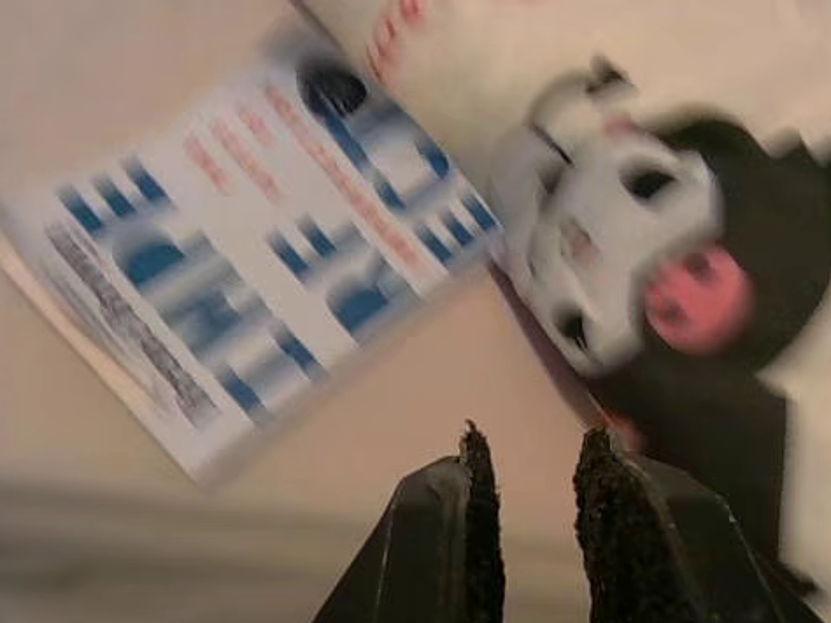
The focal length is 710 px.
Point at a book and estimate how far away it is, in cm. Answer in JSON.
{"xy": [220, 264], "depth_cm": 31.3}
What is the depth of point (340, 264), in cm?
32.7
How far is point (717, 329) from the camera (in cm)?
26.6
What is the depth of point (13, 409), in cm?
29.9
